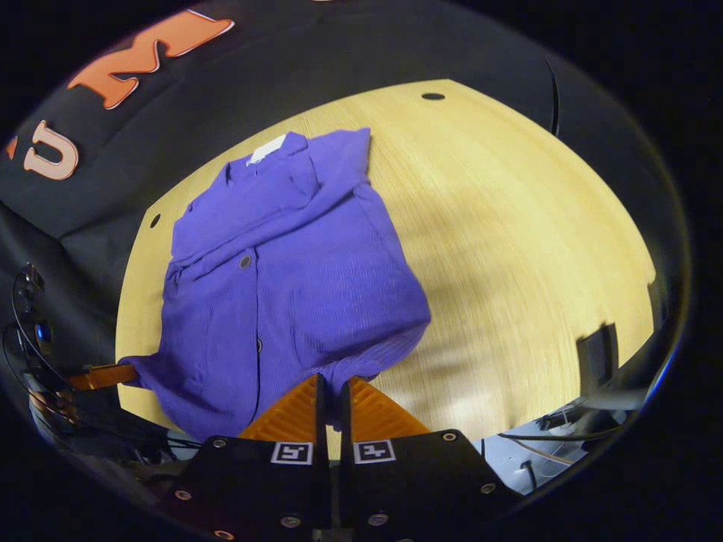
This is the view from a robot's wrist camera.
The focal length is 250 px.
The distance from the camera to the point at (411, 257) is 24 cm.
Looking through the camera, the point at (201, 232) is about 34 cm away.
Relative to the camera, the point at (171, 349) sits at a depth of 26 cm.
